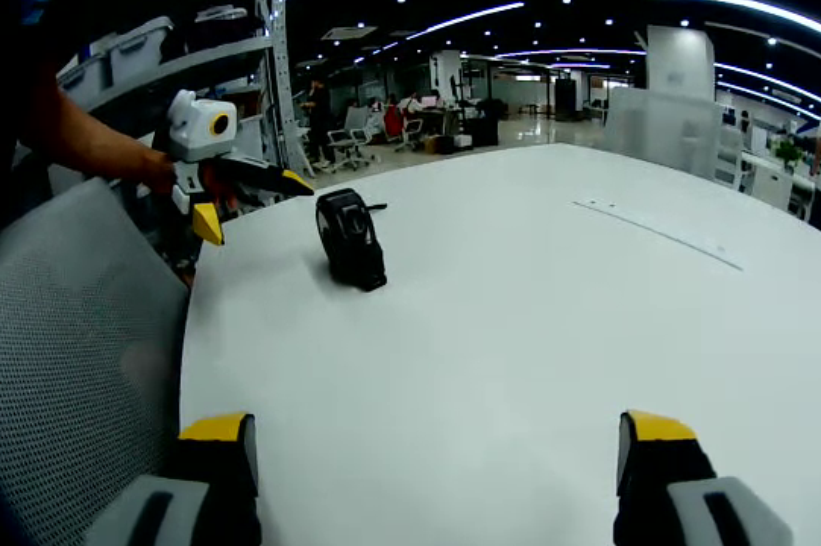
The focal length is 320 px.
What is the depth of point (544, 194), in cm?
53.5
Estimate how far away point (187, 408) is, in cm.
17.5
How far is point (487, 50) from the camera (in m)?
5.311
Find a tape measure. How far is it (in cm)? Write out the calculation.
Pixel: (351, 238)
Edge pixels: (338, 189), (360, 287)
Apparent size = sqrt((360 - 338)^2 + (287 - 189)^2) = 100 px
Physical size ≈ 10.2 cm
Depth = focal length * physical size / apparent size = 320 * 10.2 / 100 = 32.6 cm
